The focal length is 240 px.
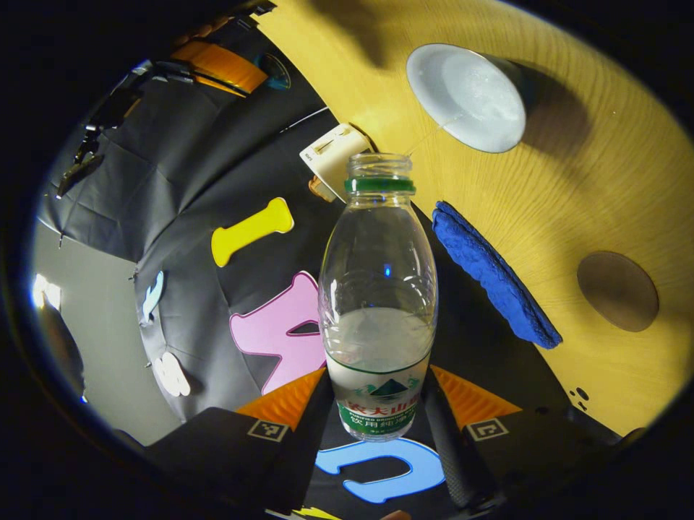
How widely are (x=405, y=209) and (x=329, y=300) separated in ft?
0.183

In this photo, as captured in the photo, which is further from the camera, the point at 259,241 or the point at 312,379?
the point at 259,241

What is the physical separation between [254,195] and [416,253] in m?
0.603

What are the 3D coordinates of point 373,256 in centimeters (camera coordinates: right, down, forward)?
(1.0, -0.1, 9.0)

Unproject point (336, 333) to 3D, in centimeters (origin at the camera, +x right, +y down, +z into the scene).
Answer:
(-0.5, 3.7, 9.9)

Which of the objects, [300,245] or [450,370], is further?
[300,245]

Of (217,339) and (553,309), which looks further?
(217,339)

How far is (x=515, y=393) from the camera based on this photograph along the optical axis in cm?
29.7

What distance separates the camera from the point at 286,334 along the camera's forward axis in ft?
1.580

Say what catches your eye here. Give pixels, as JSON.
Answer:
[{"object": "ribbed clear plastic bottle", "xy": [378, 289]}]

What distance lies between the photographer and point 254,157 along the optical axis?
545 mm

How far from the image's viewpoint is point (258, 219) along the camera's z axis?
0.601 meters

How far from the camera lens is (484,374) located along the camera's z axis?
0.338 m

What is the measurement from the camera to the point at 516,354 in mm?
337

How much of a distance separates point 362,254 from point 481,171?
7.23 inches

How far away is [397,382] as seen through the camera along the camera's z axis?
93 millimetres

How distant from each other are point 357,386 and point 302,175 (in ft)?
1.847

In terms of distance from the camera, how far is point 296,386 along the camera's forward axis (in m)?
0.112
